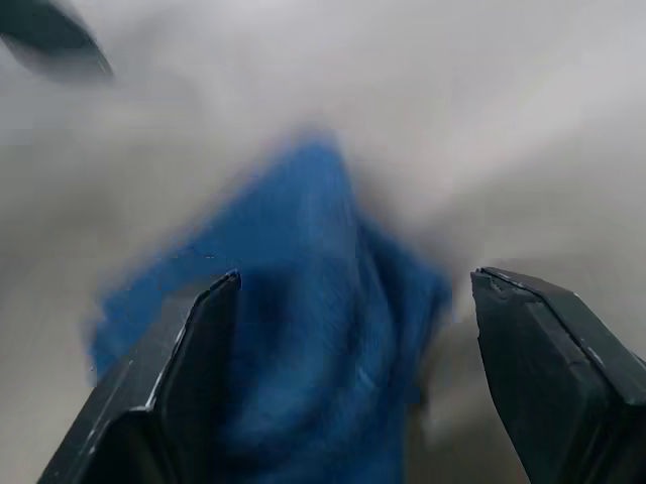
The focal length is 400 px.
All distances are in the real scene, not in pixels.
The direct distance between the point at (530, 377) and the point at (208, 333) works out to 6 cm.
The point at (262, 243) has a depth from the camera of 10 cm.
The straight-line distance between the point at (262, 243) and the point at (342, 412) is 5 cm.
